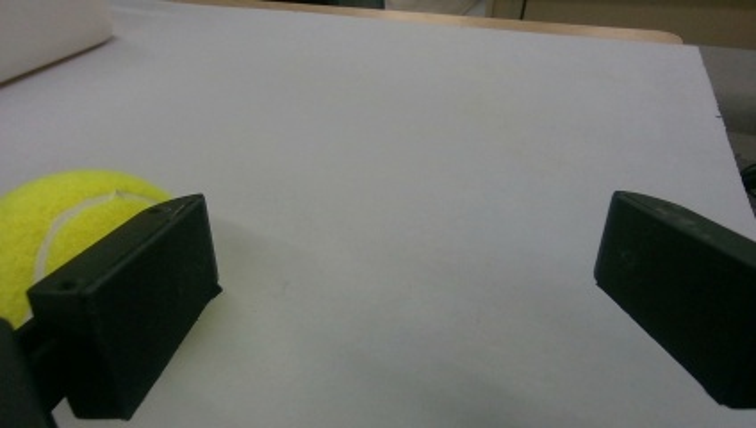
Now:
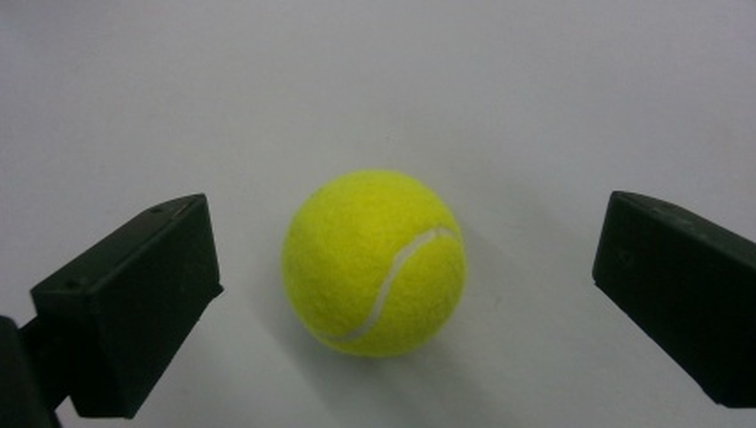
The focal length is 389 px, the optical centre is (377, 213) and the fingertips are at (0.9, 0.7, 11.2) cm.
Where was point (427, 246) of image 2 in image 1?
[99, 206]
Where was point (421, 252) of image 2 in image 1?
[89, 211]
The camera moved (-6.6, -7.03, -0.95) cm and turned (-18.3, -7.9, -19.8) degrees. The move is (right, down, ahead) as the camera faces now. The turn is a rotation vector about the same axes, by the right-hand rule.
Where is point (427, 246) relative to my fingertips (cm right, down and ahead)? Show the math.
In image 1: (99, 206)
Lens distortion: small
Without the rotation = (99, 206) rotated by (18.3, 7.9, 19.8) degrees = (191, -4)
Parallax in y = -4 − 246 = -250 px
Pixels from centre = -4 − 213 = -217 px
Depth = (focal length × move down − pixels from centre × move ahead) / parallax = (389 × (-7.03) − (-217) × (-0.95)) / (-250) = (-2734.67 − 206.15) / (-250) = -2940.82 / (-250) = 11.8 cm
Right of the camera = (x − centre x) × depth / focal length = (427 − 377) × 11.8 / 389 = 1.5 cm
Down from the camera = (y − centre y) × depth / focal length = (246 − 213) × 11.8 / 389 = 1.0 cm
From the fingertips = (right, down, depth) − fingertips = (1.5, 1.0, 11.8) − (0.9, 0.7, 11.2) = (0.6, 0.3, 0.6) cm
Between the fingers? yes
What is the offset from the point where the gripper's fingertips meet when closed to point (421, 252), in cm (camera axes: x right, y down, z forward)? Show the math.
In image 1: (89, 211)
Lens distortion: small
Without the rotation = (89, 211) rotated by (18.3, 7.9, 19.8) degrees = (181, -1)
Parallax in y = -1 − 252 = -253 px
Pixels from centre = -1 − 213 = -214 px
Depth = (focal length × move down − pixels from centre × move ahead) / parallax = (389 × (-7.03) − (-214) × (-0.95)) / (-253) = (-2734.67 − 203.3) / (-253) = -2937.97 / (-253) = 11.6 cm
Right of the camera = (x − centre x) × depth / focal length = (421 − 377) × 11.6 / 389 = 1.3 cm
Down from the camera = (y − centre y) × depth / focal length = (252 − 213) × 11.6 / 389 = 1.2 cm
From the fingertips = (right, down, depth) − fingertips = (1.3, 1.2, 11.6) − (0.9, 0.7, 11.2) = (0.4, 0.5, 0.4) cm
Between the fingers? yes
